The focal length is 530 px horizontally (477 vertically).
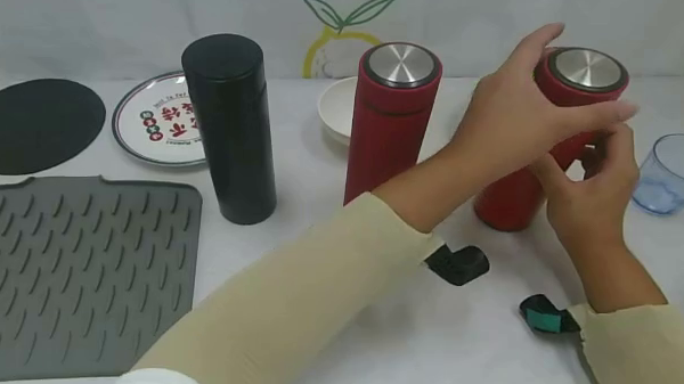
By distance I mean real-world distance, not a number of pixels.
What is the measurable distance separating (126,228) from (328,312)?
0.956ft

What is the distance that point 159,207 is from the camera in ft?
1.890

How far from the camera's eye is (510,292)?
531 millimetres

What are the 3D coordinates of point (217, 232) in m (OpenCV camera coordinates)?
(-0.133, 0.048, 0.563)

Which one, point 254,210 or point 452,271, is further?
point 254,210

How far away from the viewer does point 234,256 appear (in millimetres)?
549

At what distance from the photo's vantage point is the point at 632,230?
1.982 feet

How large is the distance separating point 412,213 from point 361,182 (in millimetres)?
117

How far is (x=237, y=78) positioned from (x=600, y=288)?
1.171 feet

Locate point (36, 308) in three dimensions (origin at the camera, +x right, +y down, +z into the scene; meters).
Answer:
(-0.294, 0.125, 0.497)

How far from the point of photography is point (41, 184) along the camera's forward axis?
0.584m

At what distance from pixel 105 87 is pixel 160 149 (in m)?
0.194

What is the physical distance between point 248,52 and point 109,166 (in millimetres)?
292

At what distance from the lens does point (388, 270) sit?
39.5 cm

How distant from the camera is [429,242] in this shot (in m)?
0.410

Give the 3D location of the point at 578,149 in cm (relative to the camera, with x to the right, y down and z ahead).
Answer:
(21.0, -4.2, 49.2)

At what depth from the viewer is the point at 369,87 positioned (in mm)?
424

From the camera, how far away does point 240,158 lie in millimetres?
498

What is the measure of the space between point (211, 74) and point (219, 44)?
27 mm
